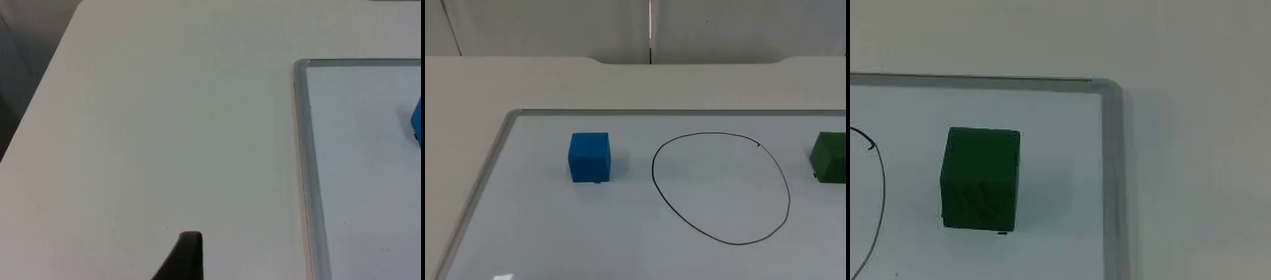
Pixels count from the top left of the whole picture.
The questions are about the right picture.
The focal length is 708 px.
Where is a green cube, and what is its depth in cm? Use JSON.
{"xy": [981, 177], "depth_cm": 45.1}
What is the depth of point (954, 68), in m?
0.611
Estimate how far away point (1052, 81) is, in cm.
59.0
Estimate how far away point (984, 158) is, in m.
0.461
